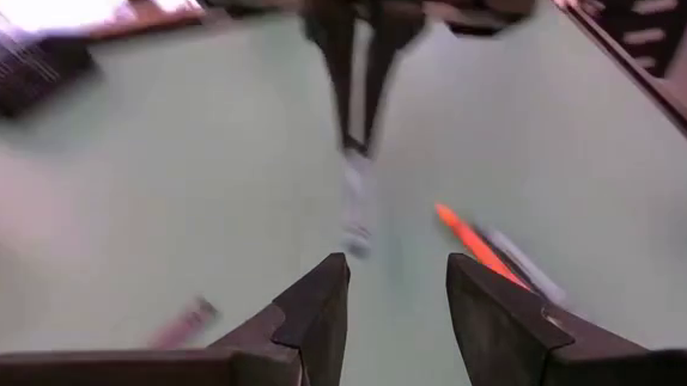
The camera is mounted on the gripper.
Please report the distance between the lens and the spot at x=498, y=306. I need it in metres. 0.071 m
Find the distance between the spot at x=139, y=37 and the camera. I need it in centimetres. 62.4 cm
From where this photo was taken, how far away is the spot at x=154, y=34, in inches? 24.3 in
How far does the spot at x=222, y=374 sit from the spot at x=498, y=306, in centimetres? 5.5 cm
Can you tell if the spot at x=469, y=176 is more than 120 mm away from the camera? yep
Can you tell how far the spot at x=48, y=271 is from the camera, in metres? 0.314 m
